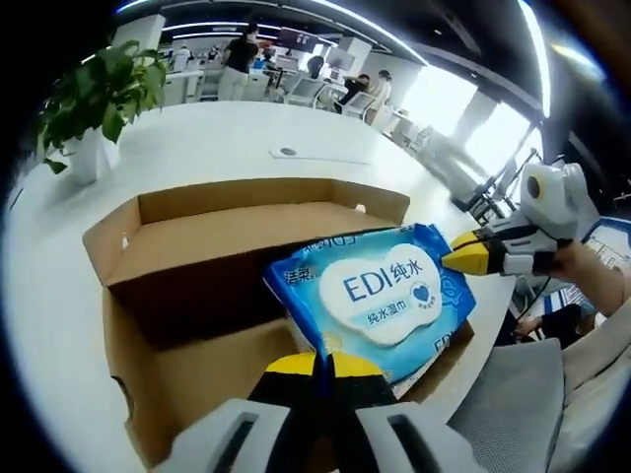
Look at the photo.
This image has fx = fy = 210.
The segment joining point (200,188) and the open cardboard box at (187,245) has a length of 12.2 cm.
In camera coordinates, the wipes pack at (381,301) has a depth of 14.2 cm.
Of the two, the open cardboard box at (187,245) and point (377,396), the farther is the open cardboard box at (187,245).
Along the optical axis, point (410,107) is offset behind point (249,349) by 344.6 cm.
